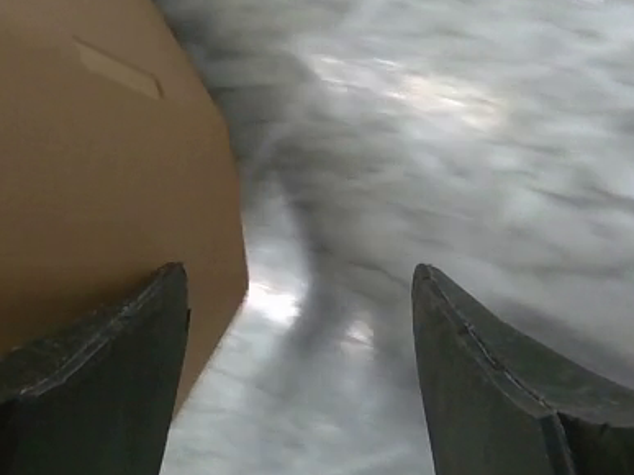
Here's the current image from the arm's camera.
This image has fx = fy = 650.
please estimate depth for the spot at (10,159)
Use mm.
about 117 millimeters
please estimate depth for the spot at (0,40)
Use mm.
about 118 millimeters
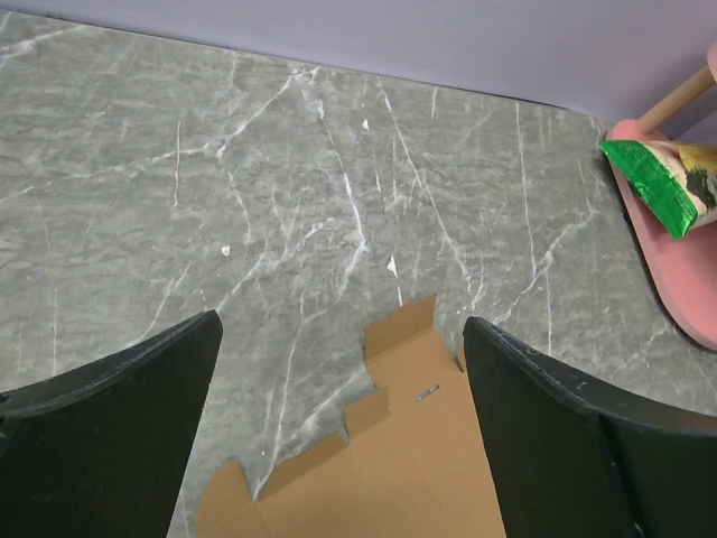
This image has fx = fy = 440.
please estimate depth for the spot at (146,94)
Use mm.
about 465 millimeters
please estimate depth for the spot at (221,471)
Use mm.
about 348 millimeters
